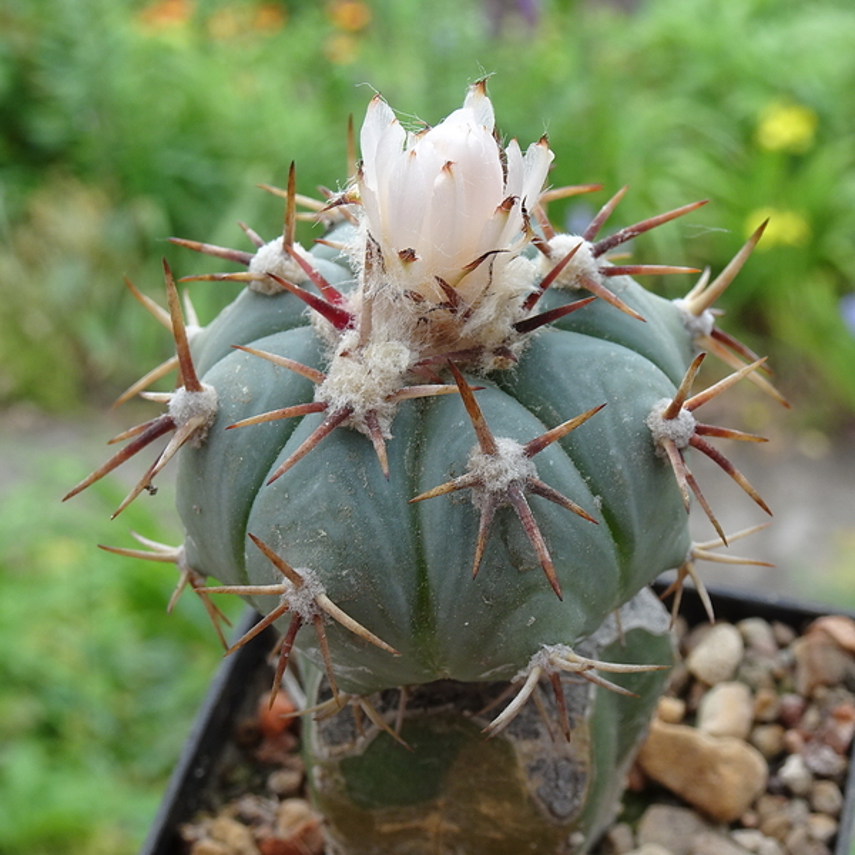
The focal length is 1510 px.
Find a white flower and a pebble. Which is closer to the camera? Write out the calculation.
White flower: at (448, 201), depth ≈ 14.7 cm
Pebble: at (704, 768), depth ≈ 22.2 cm
Compare the depths: 14.7 < 22.2
Closer to the camera: white flower
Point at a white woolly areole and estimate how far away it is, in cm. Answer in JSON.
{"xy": [365, 378], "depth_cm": 15.2}
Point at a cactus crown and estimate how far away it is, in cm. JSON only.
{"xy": [455, 406], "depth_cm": 15.6}
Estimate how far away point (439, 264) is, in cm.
15.2
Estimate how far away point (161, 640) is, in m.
0.322
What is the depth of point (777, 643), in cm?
25.7
